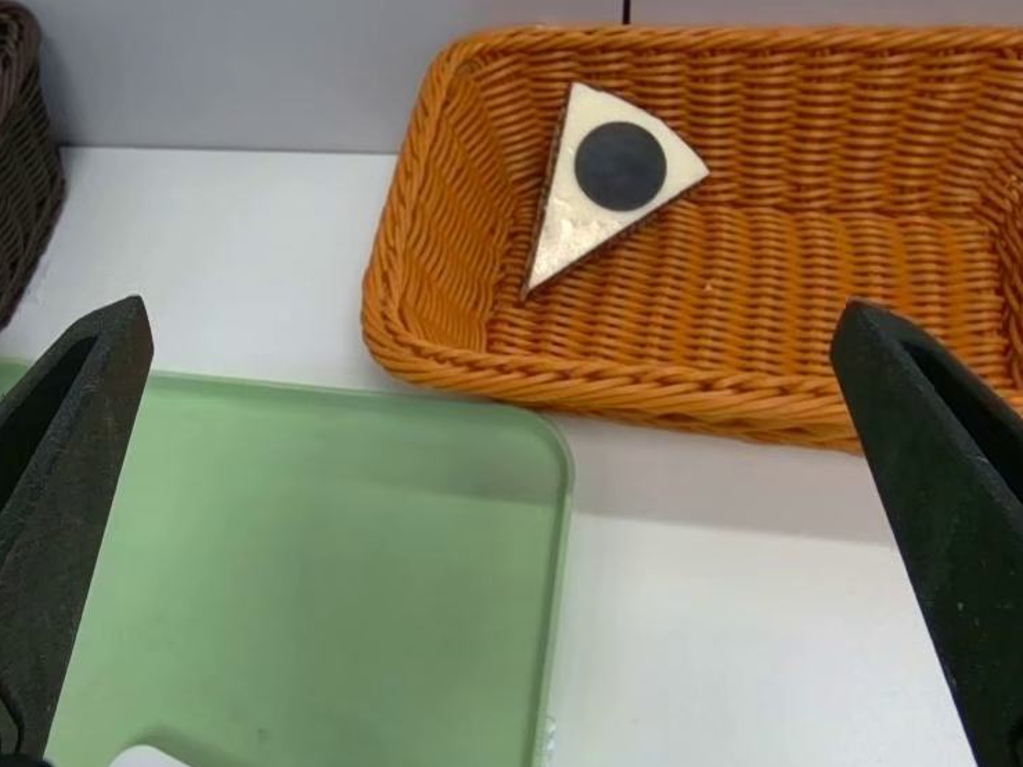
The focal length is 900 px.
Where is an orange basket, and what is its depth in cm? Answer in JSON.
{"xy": [953, 182], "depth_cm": 41.2}
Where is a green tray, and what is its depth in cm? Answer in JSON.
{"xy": [313, 638], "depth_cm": 37.2}
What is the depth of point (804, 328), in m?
0.40
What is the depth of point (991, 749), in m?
0.08
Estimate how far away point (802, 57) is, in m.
0.40
